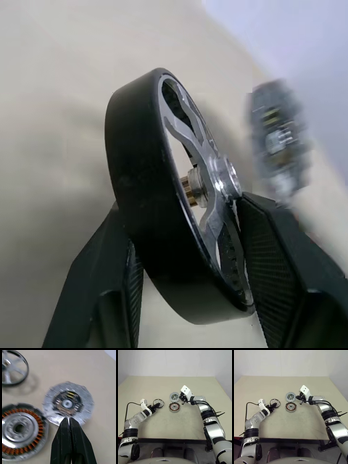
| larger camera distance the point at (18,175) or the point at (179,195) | point at (18,175) |
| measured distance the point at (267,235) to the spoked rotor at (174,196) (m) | 0.027 |
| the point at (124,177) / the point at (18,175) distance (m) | 0.058 |
